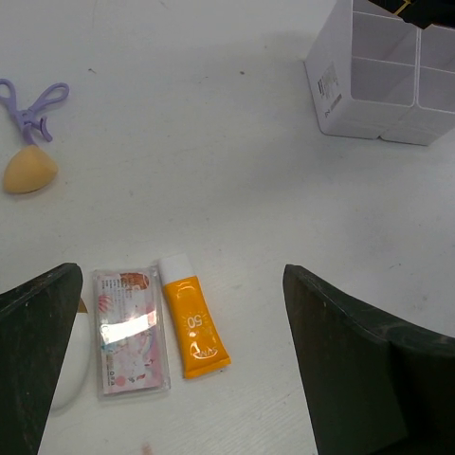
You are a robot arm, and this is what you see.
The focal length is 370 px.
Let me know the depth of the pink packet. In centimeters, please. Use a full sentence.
The picture puts the pink packet at a depth of 34.1 centimetres.
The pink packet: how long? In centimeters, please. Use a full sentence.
Based on the photo, the length of the pink packet is estimated at 10.9 centimetres.
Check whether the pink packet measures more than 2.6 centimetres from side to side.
yes
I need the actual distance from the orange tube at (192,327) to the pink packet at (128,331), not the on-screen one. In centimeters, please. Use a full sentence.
The actual distance between the orange tube and the pink packet is close to 6.0 centimetres.
